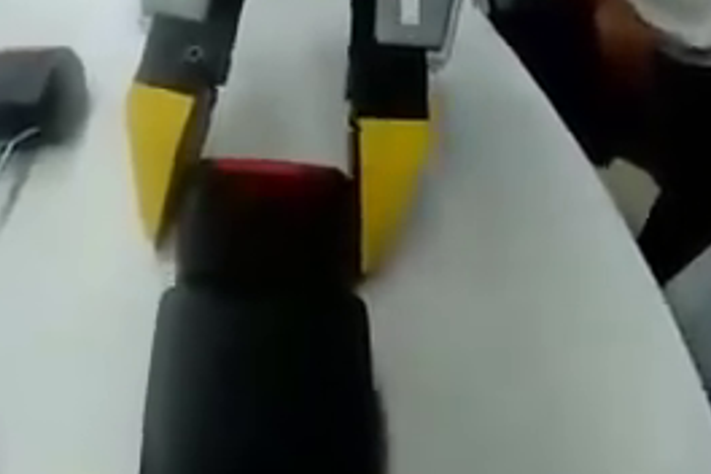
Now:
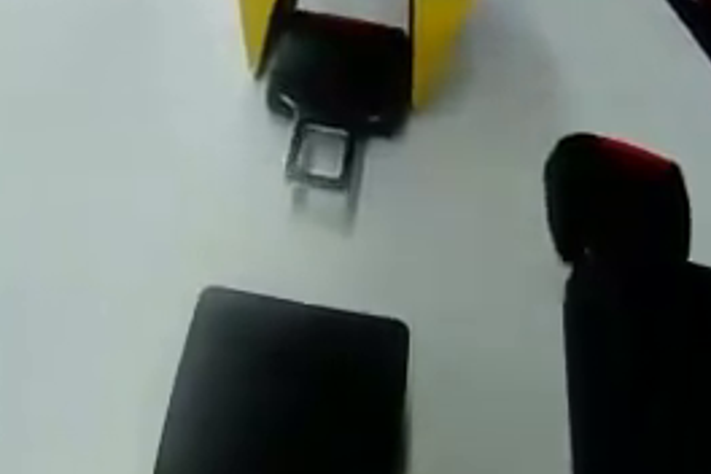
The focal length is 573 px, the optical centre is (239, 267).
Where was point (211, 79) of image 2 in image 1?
out of view
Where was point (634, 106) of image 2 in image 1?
hidden
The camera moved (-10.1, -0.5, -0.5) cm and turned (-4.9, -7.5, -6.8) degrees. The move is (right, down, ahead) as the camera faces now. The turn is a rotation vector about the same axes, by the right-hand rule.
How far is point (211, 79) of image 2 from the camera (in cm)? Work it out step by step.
In image 1: out of view, so can't triangulate
Depth ~ 22.5 cm
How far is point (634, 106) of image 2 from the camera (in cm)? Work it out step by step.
In image 1: hidden, so can't triangulate
Depth ~ 23.0 cm
